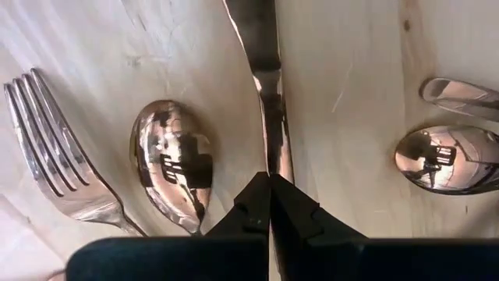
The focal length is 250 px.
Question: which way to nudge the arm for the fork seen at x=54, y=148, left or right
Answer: That's left.

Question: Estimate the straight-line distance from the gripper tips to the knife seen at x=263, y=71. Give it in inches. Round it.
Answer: Distance is 2 in.

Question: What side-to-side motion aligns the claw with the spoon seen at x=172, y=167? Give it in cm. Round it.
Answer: Approximately 4 cm left.

